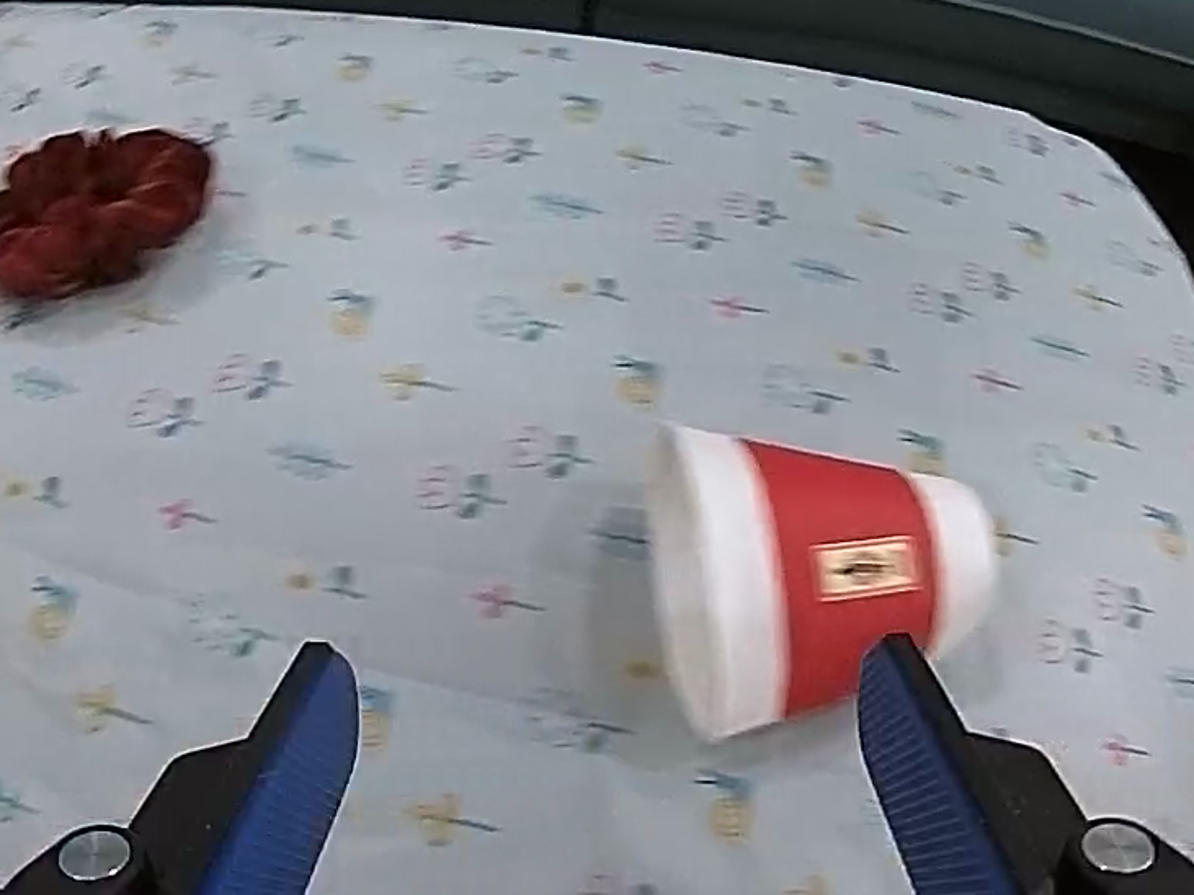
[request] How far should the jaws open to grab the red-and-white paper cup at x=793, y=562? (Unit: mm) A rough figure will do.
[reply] 68 millimeters
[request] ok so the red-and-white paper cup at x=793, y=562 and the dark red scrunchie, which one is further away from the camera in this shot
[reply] The dark red scrunchie
